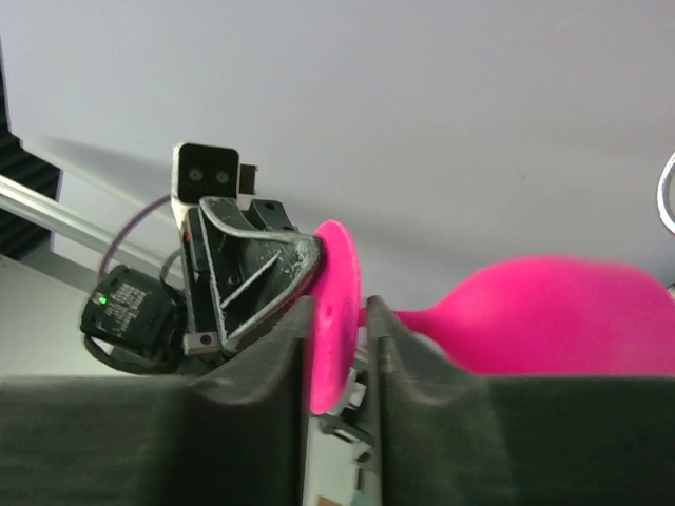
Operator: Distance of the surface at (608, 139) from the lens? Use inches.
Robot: 18.1 inches
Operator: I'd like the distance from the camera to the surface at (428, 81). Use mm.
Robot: 463 millimeters
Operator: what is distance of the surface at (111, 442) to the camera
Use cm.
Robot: 3.2 centimeters
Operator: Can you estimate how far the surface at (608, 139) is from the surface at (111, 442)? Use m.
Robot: 0.551 meters
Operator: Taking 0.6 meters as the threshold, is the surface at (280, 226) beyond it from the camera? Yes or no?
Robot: No
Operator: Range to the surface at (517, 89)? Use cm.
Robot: 44.7 centimeters
